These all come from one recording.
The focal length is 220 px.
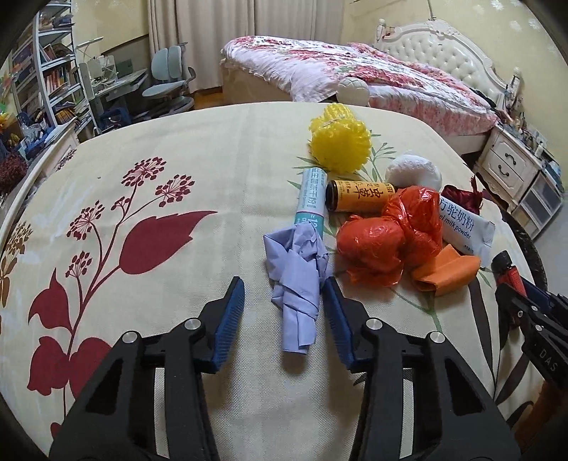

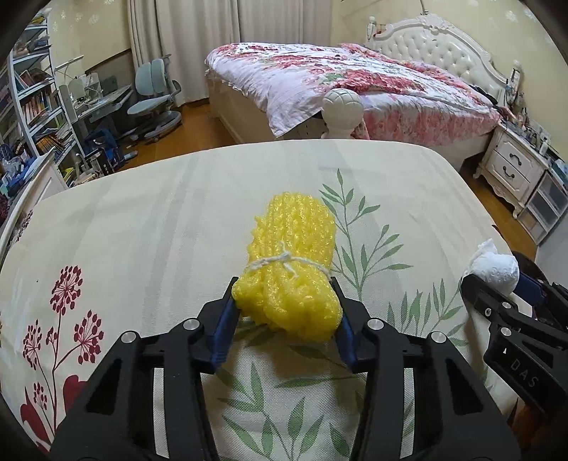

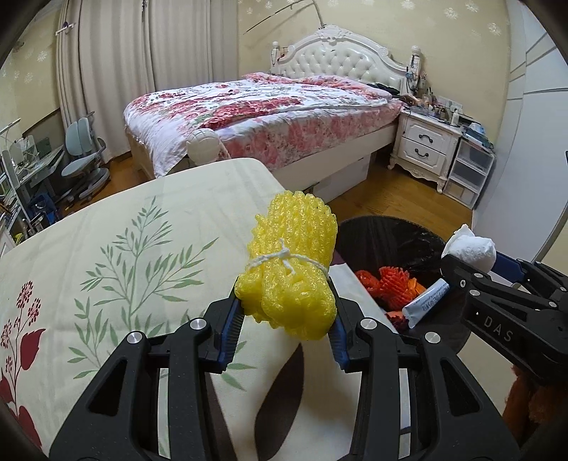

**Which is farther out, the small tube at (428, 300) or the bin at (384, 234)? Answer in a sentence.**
Between the small tube at (428, 300) and the bin at (384, 234), the one lying at greater depth is the bin.

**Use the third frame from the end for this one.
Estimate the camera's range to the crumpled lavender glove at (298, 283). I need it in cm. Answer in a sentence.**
Measured from the camera, the crumpled lavender glove at (298, 283) is 10.5 cm away.

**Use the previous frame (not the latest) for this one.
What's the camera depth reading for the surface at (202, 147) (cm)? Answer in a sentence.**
The distance between the lens and the surface at (202, 147) is 149.1 cm.

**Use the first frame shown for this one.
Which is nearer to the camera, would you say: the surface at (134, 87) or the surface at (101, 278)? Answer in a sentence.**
Out of the surface at (134, 87) and the surface at (101, 278), closest to the camera is the surface at (101, 278).

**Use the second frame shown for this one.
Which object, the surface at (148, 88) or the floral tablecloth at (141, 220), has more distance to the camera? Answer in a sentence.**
Of the two, the surface at (148, 88) and the floral tablecloth at (141, 220), the farther is the surface at (148, 88).

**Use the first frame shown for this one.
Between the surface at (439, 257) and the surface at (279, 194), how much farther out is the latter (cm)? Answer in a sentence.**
Depth-wise, the surface at (279, 194) exceeds the surface at (439, 257) by 4.7 cm.

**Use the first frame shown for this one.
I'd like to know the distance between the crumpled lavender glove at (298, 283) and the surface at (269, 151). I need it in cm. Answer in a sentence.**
Measured in 3D, the distance from the crumpled lavender glove at (298, 283) to the surface at (269, 151) is 15.7 cm.

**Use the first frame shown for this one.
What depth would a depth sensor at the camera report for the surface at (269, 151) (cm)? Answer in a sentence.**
The surface at (269, 151) appears at a camera distance of 21.8 cm.

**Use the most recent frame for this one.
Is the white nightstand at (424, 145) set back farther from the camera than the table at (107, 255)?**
yes

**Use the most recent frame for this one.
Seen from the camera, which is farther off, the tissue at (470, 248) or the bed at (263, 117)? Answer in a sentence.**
Of the tissue at (470, 248) and the bed at (263, 117), the one with the larger depth is the bed.

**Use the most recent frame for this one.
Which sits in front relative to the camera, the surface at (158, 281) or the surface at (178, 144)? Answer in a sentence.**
Depth-wise, of the surface at (158, 281) and the surface at (178, 144), the nearer is the surface at (158, 281).

